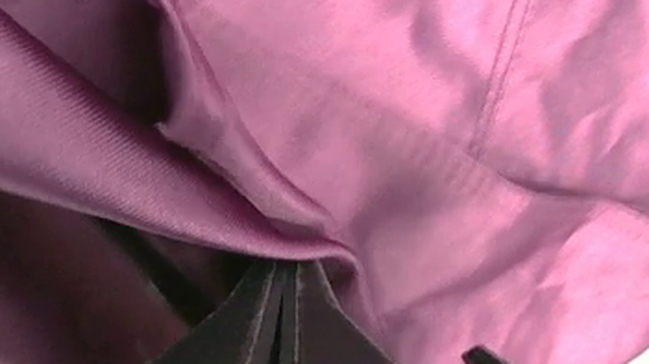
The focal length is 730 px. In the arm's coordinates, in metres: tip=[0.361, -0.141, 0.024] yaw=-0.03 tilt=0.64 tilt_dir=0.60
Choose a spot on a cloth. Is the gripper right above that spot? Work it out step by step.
Cloth: pixel (472, 17)
Where the gripper would land: (268, 245)
Offset right in the image ≈ 0.049 m
Offset up in the image ≈ 0.043 m
Image right, in the arm's axes = (cos(yaw), sin(yaw)) = (cos(-0.03), sin(-0.03)) = (1.000, -0.030)
Image up, in the arm's axes = (-sin(yaw), cos(yaw)) = (0.030, 1.000)
Move = offset right * image right + offset up * image up = 0.049 * (1.000, -0.030) + 0.043 * (0.030, 1.000) = (0.050, 0.042) m
Target = tip + move = (0.361, -0.141) + (0.050, 0.042) = (0.411, -0.099) m
Distance to move = sqrt(0.050^2 + 0.042^2) = 0.065 m
Lined up (within 0.02 m)? 0.065 >= 0.02, so no
